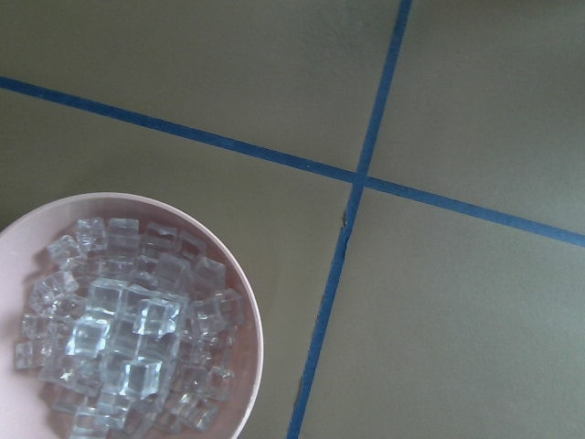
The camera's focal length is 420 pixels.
> Set the gripper width for the ice seen at x=66, y=251: how wide is it? Measure in cm. Format: JSON
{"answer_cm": 2.4}
> What distance separates the ice seen at x=66, y=251 from the camera? Measure in cm. Format: JSON
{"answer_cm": 31.9}
